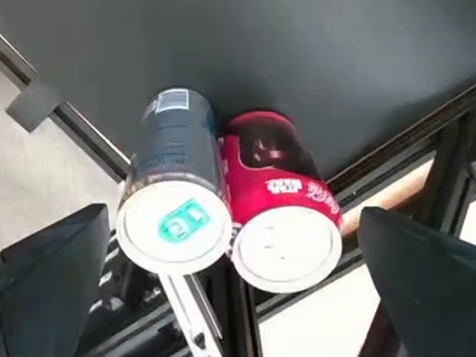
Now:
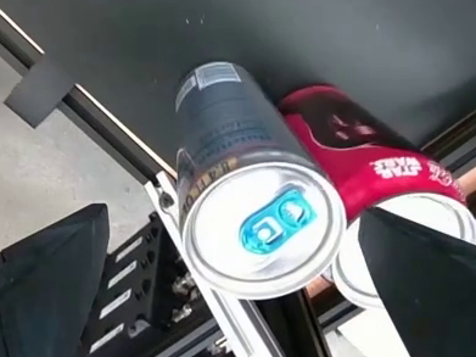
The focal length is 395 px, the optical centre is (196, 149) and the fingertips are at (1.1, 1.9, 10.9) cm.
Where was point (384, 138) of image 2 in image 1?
[287, 161]
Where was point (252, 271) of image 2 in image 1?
[167, 254]
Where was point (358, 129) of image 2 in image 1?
[270, 153]
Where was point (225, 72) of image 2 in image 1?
[180, 100]
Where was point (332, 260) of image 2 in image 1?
[227, 252]
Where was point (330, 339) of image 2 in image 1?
[265, 326]
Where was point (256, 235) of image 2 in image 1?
[169, 229]
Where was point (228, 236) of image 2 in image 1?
[150, 228]
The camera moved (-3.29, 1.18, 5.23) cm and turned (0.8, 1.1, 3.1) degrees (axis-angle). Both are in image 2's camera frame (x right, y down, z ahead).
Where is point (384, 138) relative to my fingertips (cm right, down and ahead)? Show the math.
Match in image 1: (287, 161)
Lens distortion: small
Corrected for the turn = (287, 161) rotated by (-0.8, -1.1, -3.1) degrees = (280, 162)
Disparity in x = 280 - 384 = -104 px
Pixels from centre = 280 - 196 = 84 px
Depth = (focal length · move right - pixels from centre · move ahead) / disparity = (395 · (-3.29) - 84 · 5.23) / (-104) = (-1299.55 - 439.32) / (-104) = -1738.87 / (-104) = 16.7 cm
Right of the camera = (x - centre x) · depth / focal length = (384 - 196) · 16.7 / 395 = 7.9 cm
Down from the camera = (y - centre y) · depth / focal length = (138 - 149) · 16.7 / 395 = -0.5 cm
Offset = (right, down, depth) - fingertips = (7.9, -0.5, 16.7) - (1.1, 1.9, 10.9) = (6.8, -2.4, 5.8) cm
Between the fingers? no
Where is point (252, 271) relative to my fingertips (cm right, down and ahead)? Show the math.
Match in image 1: (167, 254)
Lens distortion: small
Corrected for the turn = (167, 254) rotated by (-0.8, -1.1, -3.1) degrees = (165, 262)
Disparity in x = 165 - 252 = -87 px
Pixels from centre = 165 - 196 = -31 px
Depth = (focal length · move right - pixels from centre · move ahead) / disparity = (395 · (-3.29) - (-31) · 5.23) / (-87) = (-1299.55 - (-162.13)) / (-87) = -1137.42 / (-87) = 13.1 cm
Right of the camera = (x - centre x) · depth / focal length = (252 - 196) · 13.1 / 395 = 1.9 cm
Down from the camera = (y - centre y) · depth / focal length = (271 - 149) · 13.1 / 395 = 4.0 cm
Offset = (right, down, depth) - fingertips = (1.9, 4.0, 13.1) - (1.1, 1.9, 10.9) = (0.8, 2.1, 2.2) cm
Between the fingers? no
